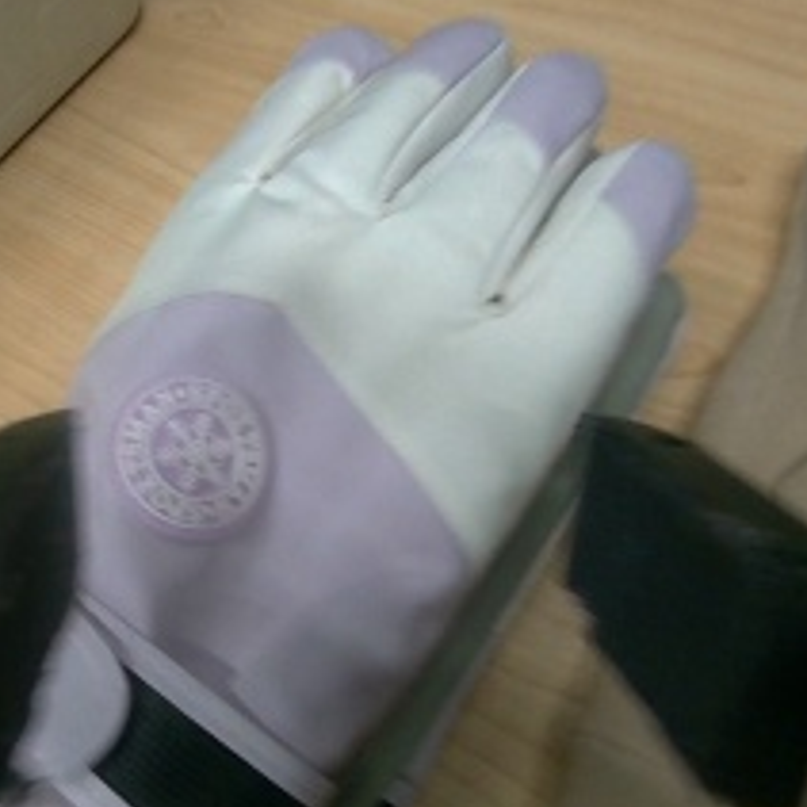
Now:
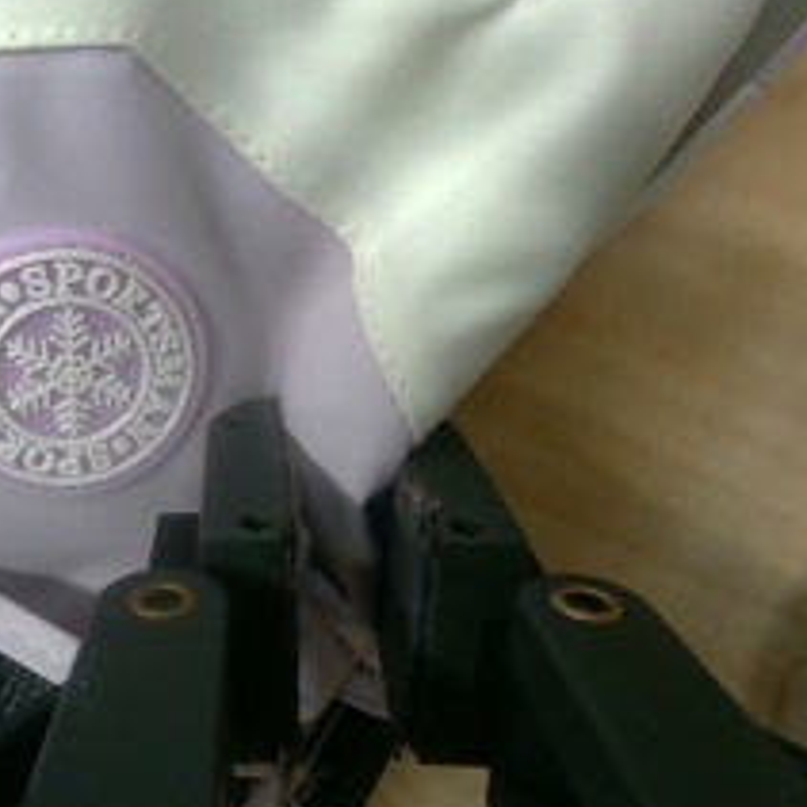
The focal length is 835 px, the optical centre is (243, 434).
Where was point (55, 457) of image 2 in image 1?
moved
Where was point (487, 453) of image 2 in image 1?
hidden
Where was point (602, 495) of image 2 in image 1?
hidden
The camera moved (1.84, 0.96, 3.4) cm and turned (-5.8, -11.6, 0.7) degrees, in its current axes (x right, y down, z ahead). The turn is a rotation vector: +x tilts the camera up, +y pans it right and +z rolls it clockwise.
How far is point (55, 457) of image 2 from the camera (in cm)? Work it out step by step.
Same point in image 1: it moved, so can't triangulate
Estimated depth: about 8.7 cm
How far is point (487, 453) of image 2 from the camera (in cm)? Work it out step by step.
Same point in image 1: hidden, so can't triangulate
Estimated depth: about 16.5 cm
